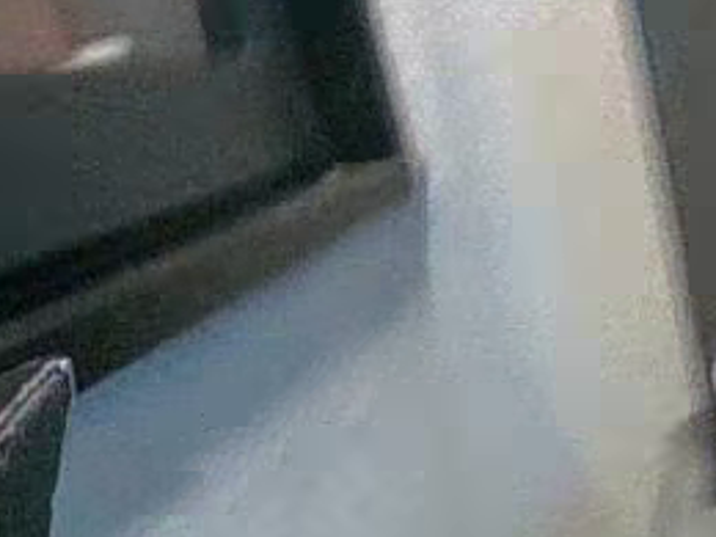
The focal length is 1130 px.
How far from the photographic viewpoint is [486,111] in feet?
2.46

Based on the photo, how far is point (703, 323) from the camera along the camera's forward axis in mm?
553

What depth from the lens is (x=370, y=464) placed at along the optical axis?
0.71 m

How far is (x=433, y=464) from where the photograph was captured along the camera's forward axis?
749 millimetres

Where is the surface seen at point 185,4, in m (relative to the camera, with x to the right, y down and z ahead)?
(-0.104, -0.159, 0.657)

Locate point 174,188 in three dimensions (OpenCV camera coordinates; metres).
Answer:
(-0.096, -0.042, 0.571)

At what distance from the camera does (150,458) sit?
47.7 cm

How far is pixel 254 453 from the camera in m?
0.57

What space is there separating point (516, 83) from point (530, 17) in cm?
4.3

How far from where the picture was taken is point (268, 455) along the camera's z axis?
1.924 feet

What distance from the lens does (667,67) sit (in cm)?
57.5

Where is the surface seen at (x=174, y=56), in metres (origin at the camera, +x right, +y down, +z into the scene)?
(-0.106, -0.123, 0.632)

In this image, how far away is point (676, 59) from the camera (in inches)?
22.54
